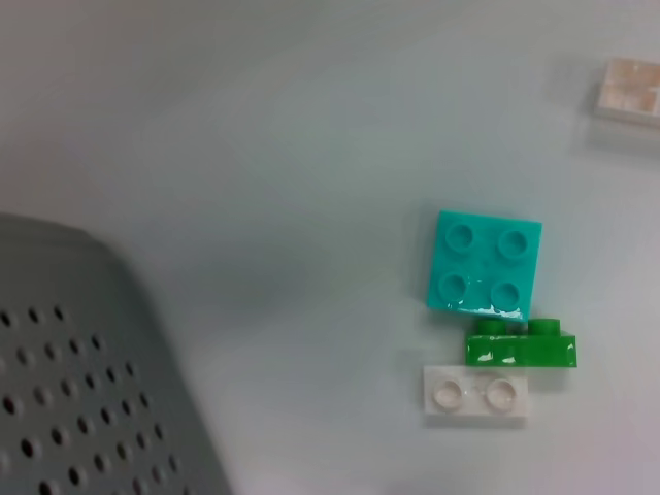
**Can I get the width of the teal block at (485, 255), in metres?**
0.030 m

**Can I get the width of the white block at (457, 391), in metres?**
0.015 m

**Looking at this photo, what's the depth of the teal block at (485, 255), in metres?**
0.192 m

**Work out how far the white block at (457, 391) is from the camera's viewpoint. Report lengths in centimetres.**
19.3 cm

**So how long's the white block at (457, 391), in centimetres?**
3.0 cm

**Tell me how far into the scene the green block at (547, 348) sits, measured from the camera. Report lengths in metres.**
0.183 m

